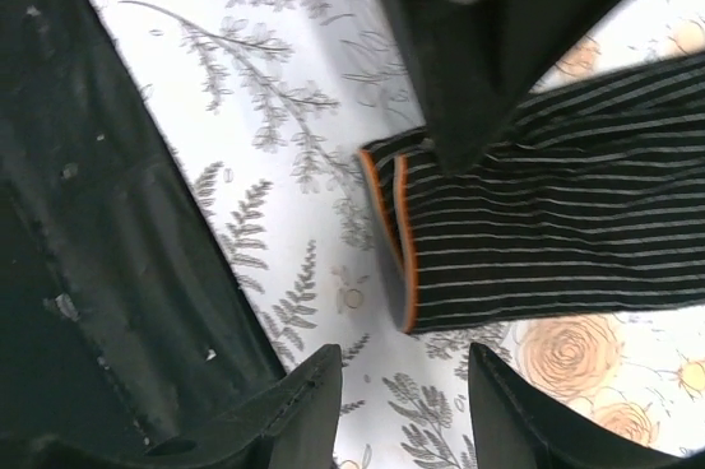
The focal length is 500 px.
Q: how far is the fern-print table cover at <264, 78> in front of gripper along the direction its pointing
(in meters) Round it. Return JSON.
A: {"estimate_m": 0.10}
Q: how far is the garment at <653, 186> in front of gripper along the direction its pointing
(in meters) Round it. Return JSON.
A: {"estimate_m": 0.06}
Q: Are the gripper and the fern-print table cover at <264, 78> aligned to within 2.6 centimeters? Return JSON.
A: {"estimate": false}
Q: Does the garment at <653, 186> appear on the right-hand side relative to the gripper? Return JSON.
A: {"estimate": true}
